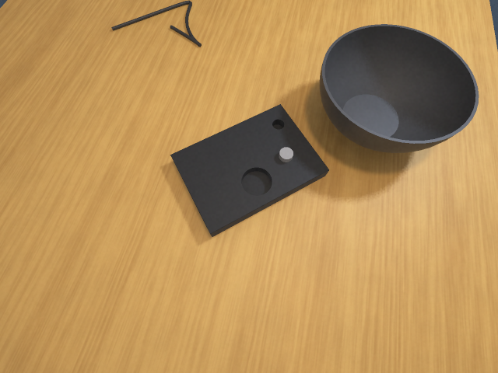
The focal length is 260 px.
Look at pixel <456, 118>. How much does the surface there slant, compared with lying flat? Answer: 75 deg
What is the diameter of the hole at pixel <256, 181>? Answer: 35 mm
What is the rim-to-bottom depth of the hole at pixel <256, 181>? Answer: 10 mm
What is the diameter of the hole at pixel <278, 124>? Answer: 15 mm
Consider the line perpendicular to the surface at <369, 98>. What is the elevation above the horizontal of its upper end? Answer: 89 deg
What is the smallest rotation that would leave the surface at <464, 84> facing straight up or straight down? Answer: 85 deg
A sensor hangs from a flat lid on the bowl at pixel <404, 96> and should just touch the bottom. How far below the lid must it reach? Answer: 68 mm
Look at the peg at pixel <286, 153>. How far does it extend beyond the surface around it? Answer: 7 mm
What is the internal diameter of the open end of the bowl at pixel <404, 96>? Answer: 159 mm
